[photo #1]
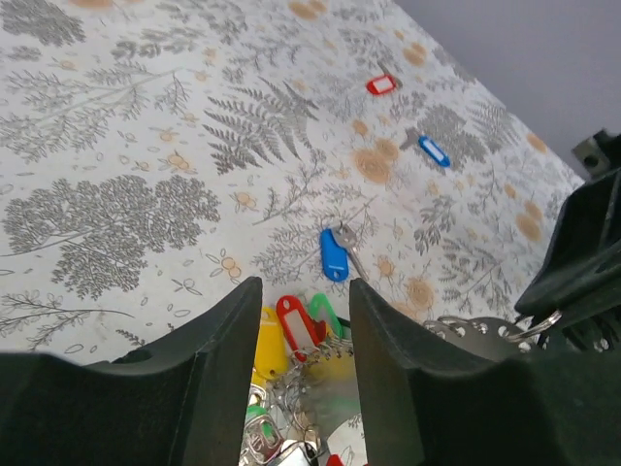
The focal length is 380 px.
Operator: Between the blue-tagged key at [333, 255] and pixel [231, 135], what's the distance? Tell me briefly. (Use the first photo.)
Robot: The real-world distance between the blue-tagged key at [333, 255] and pixel [231, 135] is approximately 13.8 cm.
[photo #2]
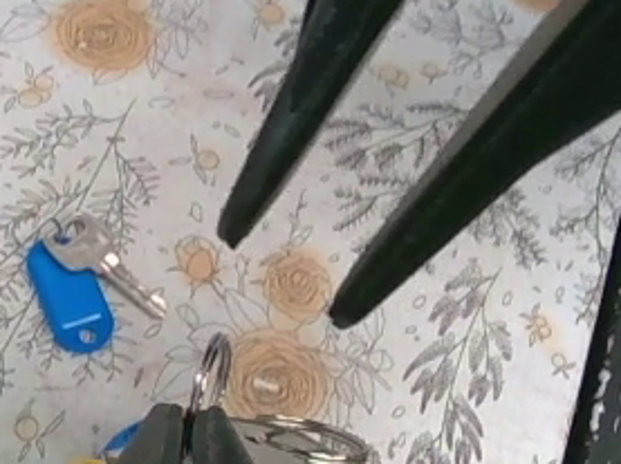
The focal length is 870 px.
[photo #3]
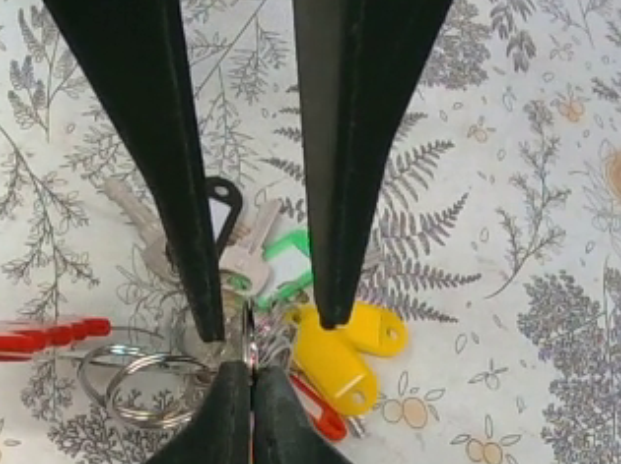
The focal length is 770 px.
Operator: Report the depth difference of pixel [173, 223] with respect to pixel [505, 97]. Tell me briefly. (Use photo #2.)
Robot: Depth-wise, pixel [173, 223] exceeds pixel [505, 97] by 21.5 cm.
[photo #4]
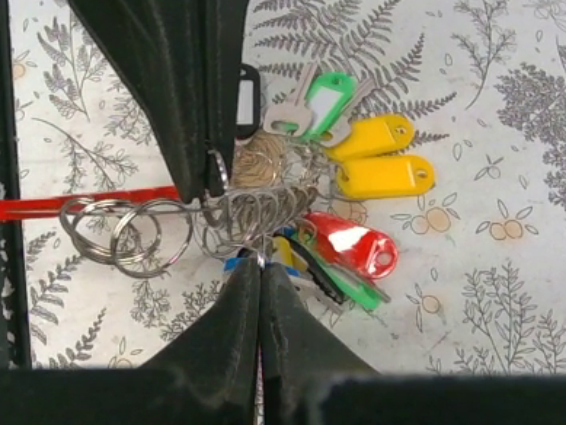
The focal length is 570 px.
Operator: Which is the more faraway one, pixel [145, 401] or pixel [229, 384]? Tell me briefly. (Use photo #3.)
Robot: Checking pixel [145, 401] against pixel [229, 384], the farther from the camera turns out to be pixel [145, 401].
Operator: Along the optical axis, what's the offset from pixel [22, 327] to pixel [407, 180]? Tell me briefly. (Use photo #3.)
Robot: From the viewpoint, pixel [407, 180] is farther than pixel [22, 327] by approximately 9.9 cm.
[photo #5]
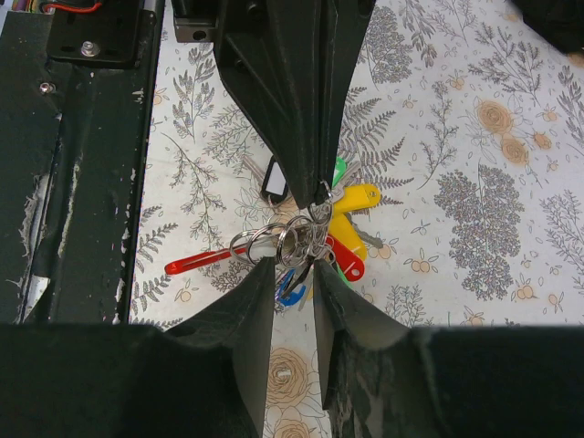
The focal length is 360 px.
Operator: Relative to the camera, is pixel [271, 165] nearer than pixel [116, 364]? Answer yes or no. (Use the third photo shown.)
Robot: No
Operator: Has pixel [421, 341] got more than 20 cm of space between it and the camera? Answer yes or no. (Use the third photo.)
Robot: Yes
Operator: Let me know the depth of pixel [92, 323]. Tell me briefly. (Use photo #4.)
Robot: Relative to the camera, pixel [92, 323] sits at a depth of 24.9 cm.
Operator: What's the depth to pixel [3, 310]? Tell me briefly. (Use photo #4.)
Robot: Pixel [3, 310] is at a depth of 24.8 cm.
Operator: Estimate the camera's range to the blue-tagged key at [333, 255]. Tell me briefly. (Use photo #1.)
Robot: The blue-tagged key at [333, 255] has a depth from the camera of 30.3 cm.
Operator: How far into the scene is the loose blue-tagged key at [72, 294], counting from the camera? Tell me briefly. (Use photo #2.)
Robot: The camera sees the loose blue-tagged key at [72, 294] at a depth of 30.4 cm.
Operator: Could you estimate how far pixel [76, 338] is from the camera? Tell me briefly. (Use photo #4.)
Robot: From the lens, pixel [76, 338] is about 24.5 cm away.
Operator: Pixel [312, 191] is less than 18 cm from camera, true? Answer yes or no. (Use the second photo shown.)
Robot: No
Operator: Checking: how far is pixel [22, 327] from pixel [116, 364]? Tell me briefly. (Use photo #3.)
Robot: The distance of pixel [22, 327] from pixel [116, 364] is about 3.6 cm.
